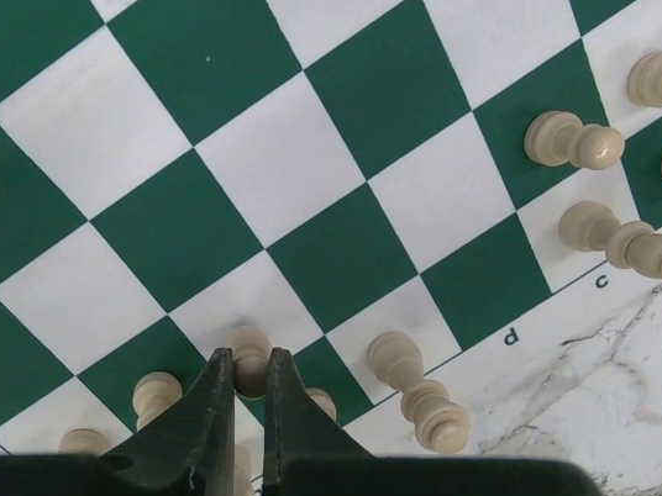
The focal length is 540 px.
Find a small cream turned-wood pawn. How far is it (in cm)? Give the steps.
Position in the image: (561, 143)
Edges: (525, 136), (624, 144)
Apparent size = √((624 - 525)² + (144 - 136)²) = 99 px
Physical size ≈ 2.7 cm
Depth = focal length × physical size / apparent size = 540 × 2.7 / 99 = 14.7 cm
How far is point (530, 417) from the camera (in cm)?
21.0
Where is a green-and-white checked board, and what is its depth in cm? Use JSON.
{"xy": [80, 178], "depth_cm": 14.8}
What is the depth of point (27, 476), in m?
0.033
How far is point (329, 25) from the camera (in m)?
0.142
